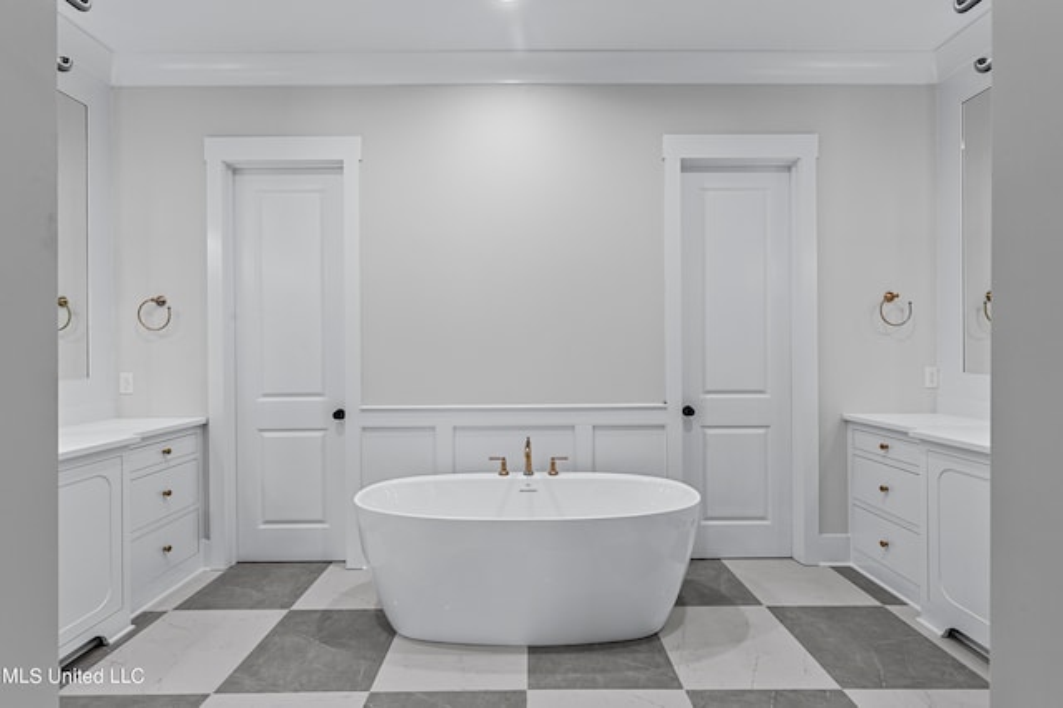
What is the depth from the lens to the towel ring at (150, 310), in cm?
344.5
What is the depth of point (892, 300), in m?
3.475
